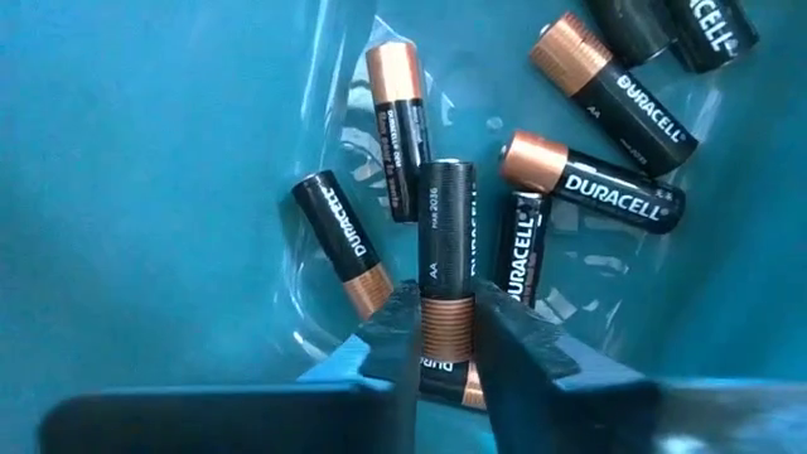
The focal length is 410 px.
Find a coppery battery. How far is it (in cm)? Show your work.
Location: (320, 197)
Edges: (325, 254), (365, 232)
Apparent size = √((365 - 325)² + (254 - 232)²) = 46 px
Real size ≈ 1.3 cm
Depth = focal length · real size / apparent size = 410 · 1.3 / 46 = 11.6 cm
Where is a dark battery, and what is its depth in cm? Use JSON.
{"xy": [719, 37], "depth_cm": 9.7}
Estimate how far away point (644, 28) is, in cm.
9.9
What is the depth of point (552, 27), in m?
0.104
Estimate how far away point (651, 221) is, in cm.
10.8
